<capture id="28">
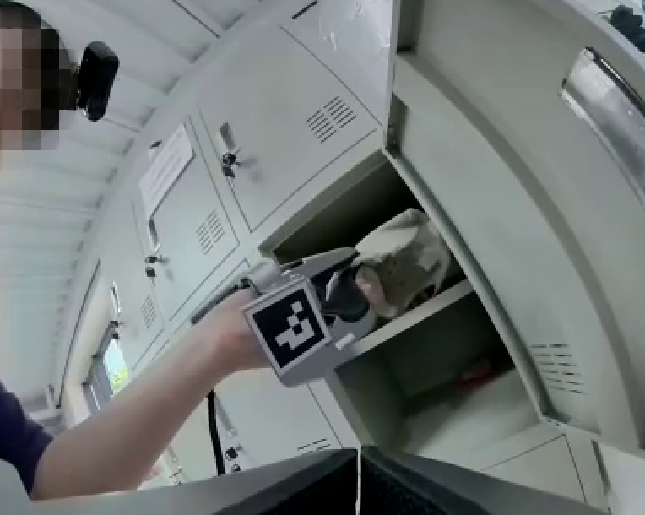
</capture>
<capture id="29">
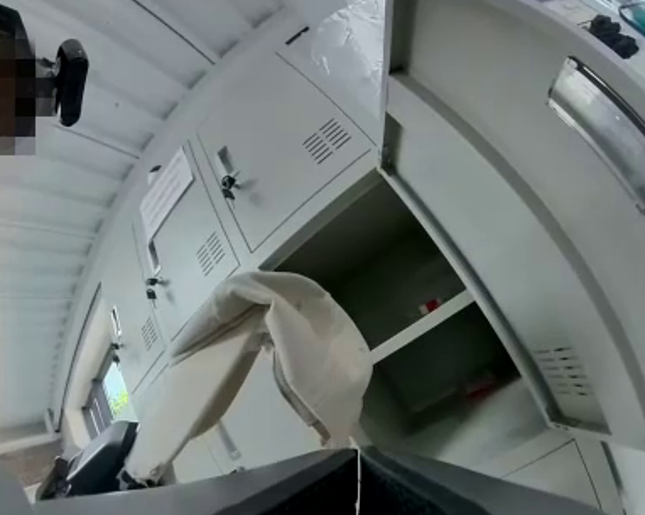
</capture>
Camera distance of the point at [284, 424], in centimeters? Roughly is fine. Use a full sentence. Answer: The z-distance from the camera to the point at [284, 424] is 34 cm.
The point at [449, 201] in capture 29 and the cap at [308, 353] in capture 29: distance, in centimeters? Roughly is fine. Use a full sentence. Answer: distance from the point at [449, 201] in capture 29 to the cap at [308, 353] in capture 29 is roughly 23 cm
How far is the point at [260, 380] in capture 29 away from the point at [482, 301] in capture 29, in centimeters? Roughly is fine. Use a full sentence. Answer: Between the point at [260, 380] in capture 29 and the point at [482, 301] in capture 29, the distance is 35 cm.
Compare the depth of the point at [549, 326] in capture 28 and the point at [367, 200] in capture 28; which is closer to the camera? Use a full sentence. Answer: Of the two, the point at [549, 326] in capture 28 and the point at [367, 200] in capture 28, the one nearest the camera is the point at [549, 326] in capture 28.
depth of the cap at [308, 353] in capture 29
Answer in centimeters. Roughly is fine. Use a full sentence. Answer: The z-distance from the camera to the cap at [308, 353] in capture 29 is 12 cm.
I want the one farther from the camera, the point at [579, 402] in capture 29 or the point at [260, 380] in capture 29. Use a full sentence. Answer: Of the two, the point at [579, 402] in capture 29 and the point at [260, 380] in capture 29, the farther is the point at [260, 380] in capture 29.
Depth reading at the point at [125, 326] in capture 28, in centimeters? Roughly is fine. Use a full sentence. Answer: The range from the camera to the point at [125, 326] in capture 28 is 64 cm.
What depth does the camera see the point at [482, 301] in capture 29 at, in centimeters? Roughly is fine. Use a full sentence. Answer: The camera sees the point at [482, 301] in capture 29 at a depth of 26 cm.
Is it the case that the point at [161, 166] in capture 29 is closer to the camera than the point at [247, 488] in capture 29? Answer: no
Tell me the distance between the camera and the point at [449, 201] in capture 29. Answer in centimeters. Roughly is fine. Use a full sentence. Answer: Looking through the camera, the point at [449, 201] in capture 29 is about 26 cm away.
